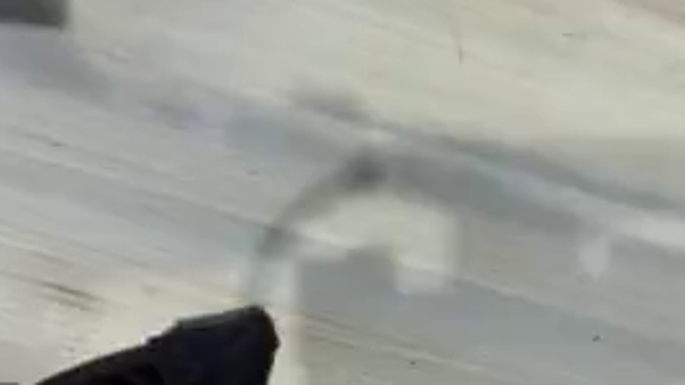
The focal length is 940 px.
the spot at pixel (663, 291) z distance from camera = 439 mm
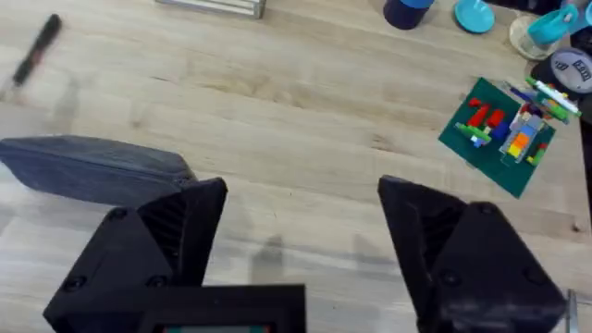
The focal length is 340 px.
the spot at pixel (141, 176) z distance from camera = 407 mm
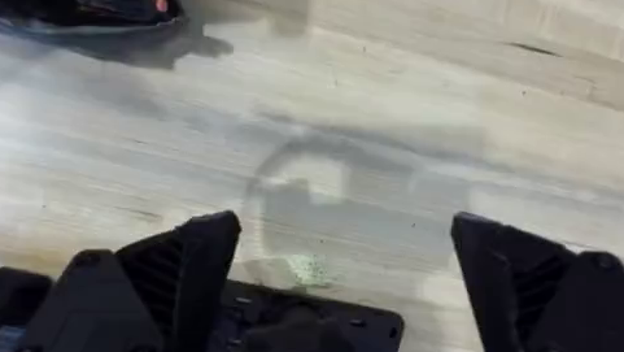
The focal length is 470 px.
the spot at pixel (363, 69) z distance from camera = 432 mm
